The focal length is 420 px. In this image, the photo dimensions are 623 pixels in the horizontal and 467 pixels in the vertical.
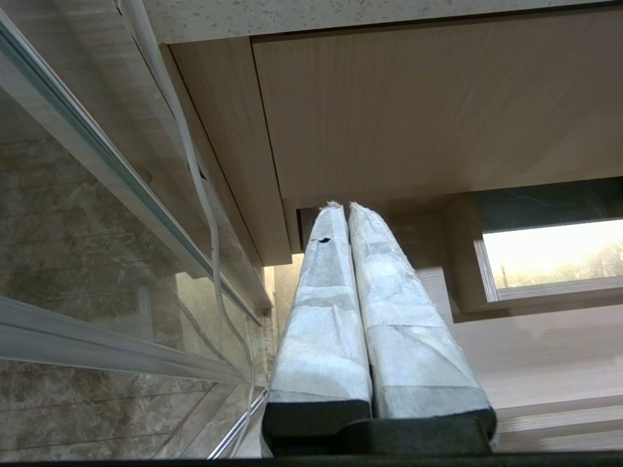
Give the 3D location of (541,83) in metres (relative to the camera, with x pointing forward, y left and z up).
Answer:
(0.393, -0.213, 0.139)

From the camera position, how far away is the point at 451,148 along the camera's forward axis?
1.610 ft

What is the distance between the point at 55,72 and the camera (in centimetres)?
21.0

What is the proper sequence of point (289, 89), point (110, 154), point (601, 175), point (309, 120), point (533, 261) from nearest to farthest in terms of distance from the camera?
point (110, 154)
point (289, 89)
point (309, 120)
point (601, 175)
point (533, 261)

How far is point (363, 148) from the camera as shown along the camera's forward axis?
0.466m

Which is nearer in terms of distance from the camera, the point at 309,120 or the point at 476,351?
the point at 309,120

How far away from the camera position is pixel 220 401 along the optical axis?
0.921 m

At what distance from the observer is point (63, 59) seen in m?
0.223

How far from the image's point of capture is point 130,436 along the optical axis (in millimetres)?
892

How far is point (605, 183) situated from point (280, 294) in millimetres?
746

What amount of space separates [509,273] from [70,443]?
97.5cm

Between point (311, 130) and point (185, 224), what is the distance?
15.5cm

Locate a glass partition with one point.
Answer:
(23, 215)

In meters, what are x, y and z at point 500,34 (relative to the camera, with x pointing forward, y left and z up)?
(0.330, -0.146, 0.155)

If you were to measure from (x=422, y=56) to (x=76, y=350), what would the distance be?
0.320 m

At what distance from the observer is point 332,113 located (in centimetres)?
40.2

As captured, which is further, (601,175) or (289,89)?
(601,175)

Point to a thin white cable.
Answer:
[198,181]

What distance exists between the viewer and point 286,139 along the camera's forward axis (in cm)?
43.7
